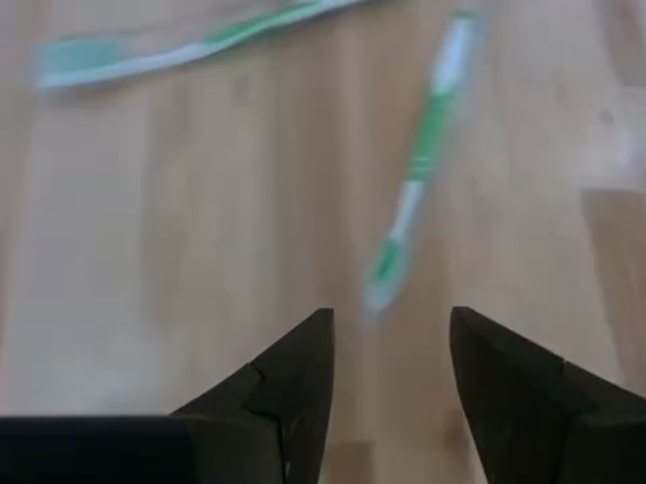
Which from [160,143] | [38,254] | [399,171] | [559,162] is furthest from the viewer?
[559,162]

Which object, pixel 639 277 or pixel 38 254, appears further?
pixel 639 277

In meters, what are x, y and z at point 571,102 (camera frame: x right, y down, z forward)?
(0.151, -0.085, 0.252)

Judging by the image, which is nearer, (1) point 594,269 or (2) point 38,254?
(2) point 38,254

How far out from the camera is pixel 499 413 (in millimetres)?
77

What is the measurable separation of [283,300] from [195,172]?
0.07 metres

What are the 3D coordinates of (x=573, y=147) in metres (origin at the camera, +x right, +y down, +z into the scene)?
(0.146, -0.055, 0.242)

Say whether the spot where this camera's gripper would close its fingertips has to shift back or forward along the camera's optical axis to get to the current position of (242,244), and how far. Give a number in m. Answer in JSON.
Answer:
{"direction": "forward", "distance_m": 0.078}

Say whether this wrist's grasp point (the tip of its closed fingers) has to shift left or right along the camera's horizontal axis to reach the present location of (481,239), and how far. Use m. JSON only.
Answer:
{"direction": "right", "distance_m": 0.060}

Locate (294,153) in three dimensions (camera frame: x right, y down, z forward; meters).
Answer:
(-0.013, -0.041, 0.204)

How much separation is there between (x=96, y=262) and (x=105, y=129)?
5.7 centimetres

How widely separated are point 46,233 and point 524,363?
0.567ft

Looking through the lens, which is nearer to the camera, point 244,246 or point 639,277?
point 244,246

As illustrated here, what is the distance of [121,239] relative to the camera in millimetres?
177

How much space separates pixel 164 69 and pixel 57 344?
124mm

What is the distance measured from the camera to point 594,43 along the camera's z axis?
27.3 cm

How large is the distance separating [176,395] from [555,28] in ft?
0.98

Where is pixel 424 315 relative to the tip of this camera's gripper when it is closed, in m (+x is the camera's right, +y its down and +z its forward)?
(0.027, 0.013, 0.085)

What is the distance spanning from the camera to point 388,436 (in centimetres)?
17.5

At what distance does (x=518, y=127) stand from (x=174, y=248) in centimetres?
19.1

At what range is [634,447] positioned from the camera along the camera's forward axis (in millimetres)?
44

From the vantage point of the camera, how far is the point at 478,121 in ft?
0.76

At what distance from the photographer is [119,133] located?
19.0 centimetres

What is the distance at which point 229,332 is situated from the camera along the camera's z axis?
0.17 metres

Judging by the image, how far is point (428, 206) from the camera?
0.21 meters

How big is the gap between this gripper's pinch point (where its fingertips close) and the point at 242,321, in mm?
86

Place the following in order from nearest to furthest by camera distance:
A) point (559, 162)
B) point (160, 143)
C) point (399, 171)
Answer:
point (160, 143), point (399, 171), point (559, 162)
